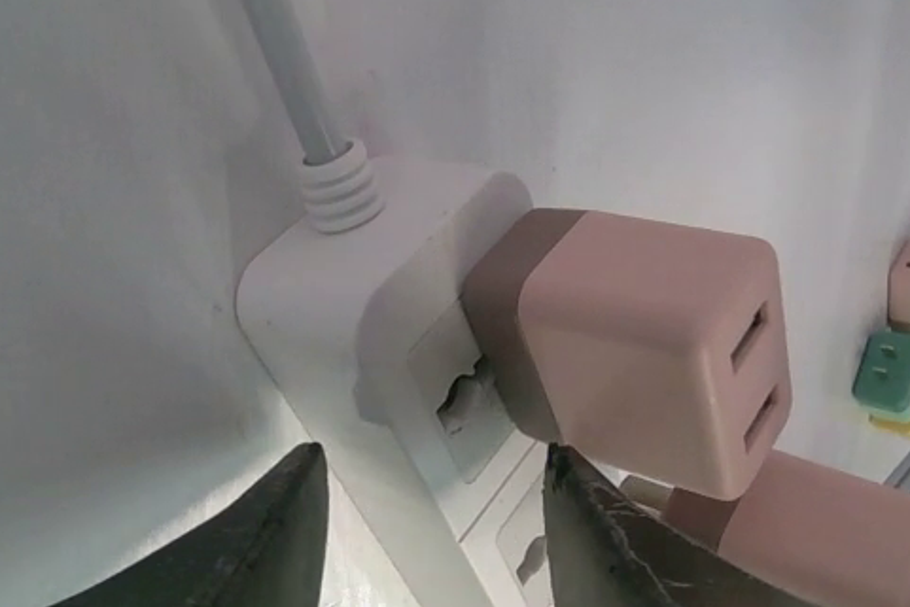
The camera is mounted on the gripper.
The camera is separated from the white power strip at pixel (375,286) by thirteen centimetres.
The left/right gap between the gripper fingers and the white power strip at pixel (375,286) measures one centimetre left.
